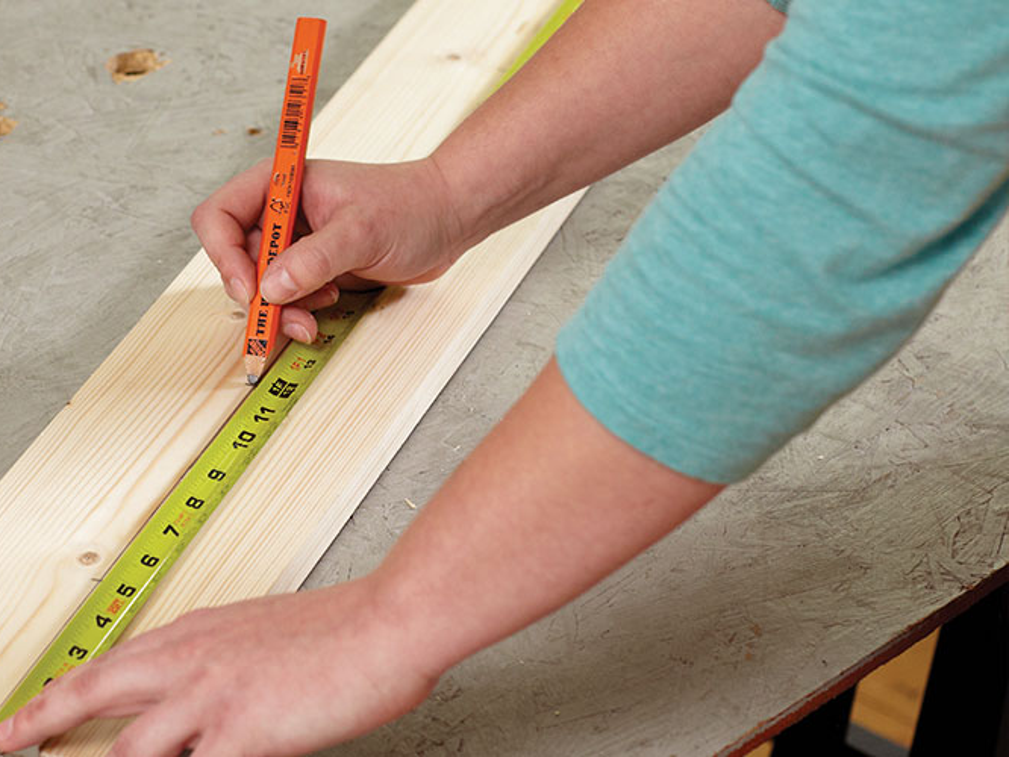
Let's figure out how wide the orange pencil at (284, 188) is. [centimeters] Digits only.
1.5
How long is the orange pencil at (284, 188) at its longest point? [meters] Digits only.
0.179
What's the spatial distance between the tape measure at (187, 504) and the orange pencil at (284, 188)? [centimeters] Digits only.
16.6
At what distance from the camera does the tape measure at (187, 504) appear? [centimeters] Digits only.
84.1
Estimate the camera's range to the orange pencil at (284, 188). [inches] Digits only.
35.5
